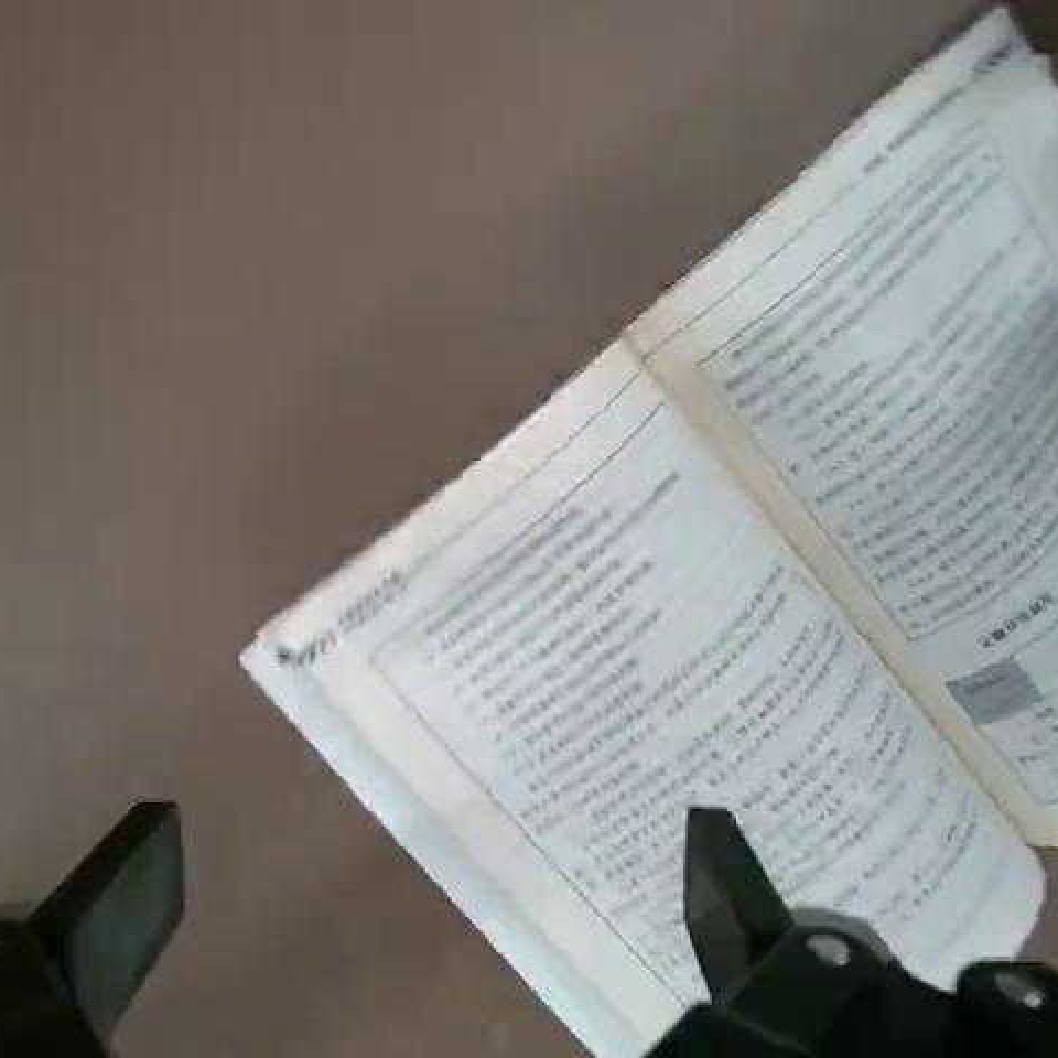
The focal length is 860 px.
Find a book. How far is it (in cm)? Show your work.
Position in the image: (821, 567)
Endpoints: (621, 336), (1057, 845)
Apparent size = √((1057 - 621)² + (845 - 336)²) = 670 px
Real size ≈ 23.6 cm
Distance = focal length · real size / apparent size = 860 · 23.6 / 670 = 30.3 cm
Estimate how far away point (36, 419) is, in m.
0.270
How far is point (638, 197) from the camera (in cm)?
27.8
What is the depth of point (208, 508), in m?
0.277
